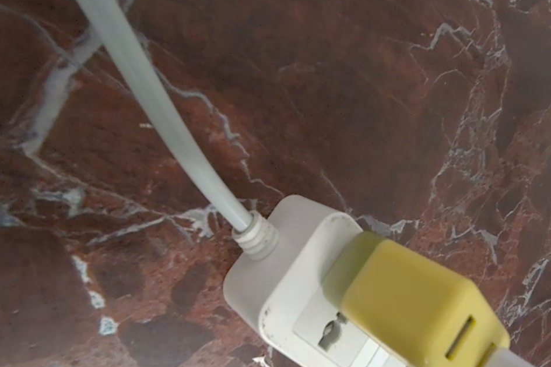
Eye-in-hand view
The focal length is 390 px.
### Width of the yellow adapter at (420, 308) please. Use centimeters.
2.6 cm

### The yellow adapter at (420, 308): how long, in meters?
0.052 m

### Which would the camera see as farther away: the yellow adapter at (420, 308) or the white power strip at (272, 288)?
the white power strip

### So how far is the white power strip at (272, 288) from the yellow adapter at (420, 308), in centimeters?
4.6 cm

